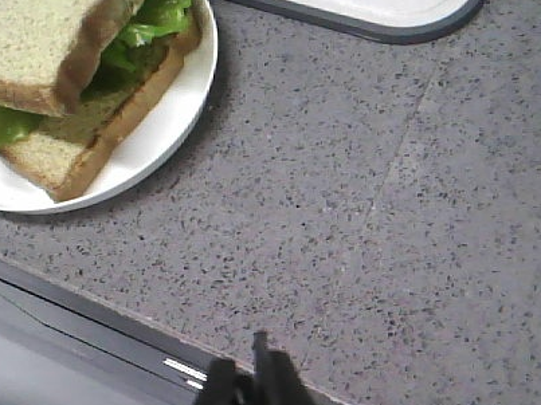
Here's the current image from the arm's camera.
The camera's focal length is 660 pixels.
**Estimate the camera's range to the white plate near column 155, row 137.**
0.354 metres

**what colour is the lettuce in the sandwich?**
the lettuce is bright green.

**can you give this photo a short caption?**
a sandwich with lettuce on a white plate, near the edge of a speckled grey counter.

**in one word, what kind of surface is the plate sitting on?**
countertop

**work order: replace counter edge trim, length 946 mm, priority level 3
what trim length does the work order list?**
946 mm

